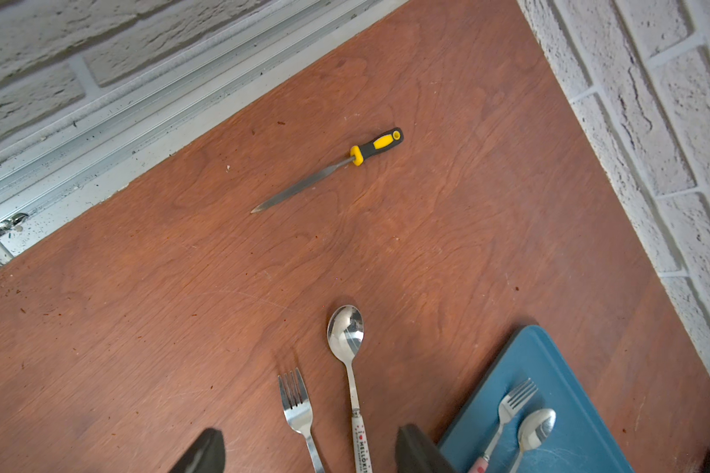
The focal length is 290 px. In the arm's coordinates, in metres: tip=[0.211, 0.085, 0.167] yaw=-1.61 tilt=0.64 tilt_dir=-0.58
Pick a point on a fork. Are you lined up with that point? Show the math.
Fork: at (291, 386)
Going straight down, the gripper lands at: (244, 343)
Gap right in the image ≈ 0.041 m
Gap up in the image ≈ -0.037 m
Image right, in the arm's axes = (cos(yaw), sin(yaw)) = (cos(-1.61), sin(-1.61)) = (-0.039, -0.999)
Image up, in the arm's axes = (-sin(yaw), cos(yaw)) = (0.999, -0.039)
Move = gap right · image right + gap up · image up = 0.041 · (-0.039, -0.999) + (-0.037) · (0.999, -0.039) = (-0.039, -0.040) m
Target = tip + move = (0.211, 0.085) + (-0.039, -0.040) = (0.172, 0.045) m
Length of the move = √((-0.039)² + (-0.040)²) = 0.056 m
Lined up (within 0.02 m)? 0.056 ≥ 0.02, so no
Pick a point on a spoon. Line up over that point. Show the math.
Spoon: at (346, 320)
Going straight down, the gripper lands at: (244, 343)
Gap right in the image ≈ 0.087 m
Gap up in the image ≈ 0.016 m
Image right, in the arm's axes = (cos(yaw), sin(yaw)) = (cos(-1.61), sin(-1.61)) = (-0.039, -0.999)
Image up, in the arm's axes = (-sin(yaw), cos(yaw)) = (0.999, -0.039)
Move = gap right · image right + gap up · image up = 0.087 · (-0.039, -0.999) + 0.016 · (0.999, -0.039) = (0.013, -0.088) m
Target = tip + move = (0.211, 0.085) + (0.013, -0.088) = (0.224, -0.003) m
Length of the move = √(0.013² + (-0.088)²) = 0.089 m
Lined up to begin with (within 0.02 m)? 0.089 ≥ 0.02, so no
